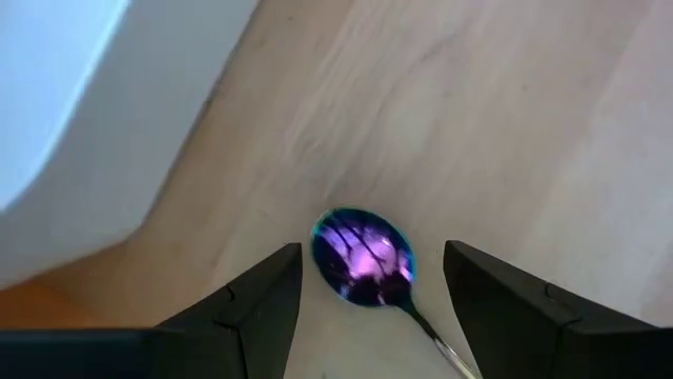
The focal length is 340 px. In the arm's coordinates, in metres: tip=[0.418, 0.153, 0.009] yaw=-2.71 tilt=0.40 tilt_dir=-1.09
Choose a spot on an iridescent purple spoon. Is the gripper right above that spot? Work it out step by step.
Iridescent purple spoon: pixel (364, 258)
Where the gripper would land: (370, 251)
Gap right in the picture ~ -0.002 m
Gap up in the picture ~ -0.002 m
Picture right, in the arm's axes = (cos(yaw), sin(yaw)) = (cos(-2.71), sin(-2.71)) = (-0.908, -0.418)
Picture up, in the arm's axes = (-sin(yaw), cos(yaw)) = (0.418, -0.908)
Move = gap right * picture right + gap up * picture up = -0.002 * (-0.908, -0.418) + (-0.002) * (0.418, -0.908) = (0.001, 0.003) m
Goal = tip + move = (0.418, 0.153) + (0.001, 0.003) = (0.419, 0.156) m
Length of the move = sqrt(0.001**2 + 0.003**2) = 0.003 m
Lined up (within 0.02 m)? 0.003 < 0.02, so yes
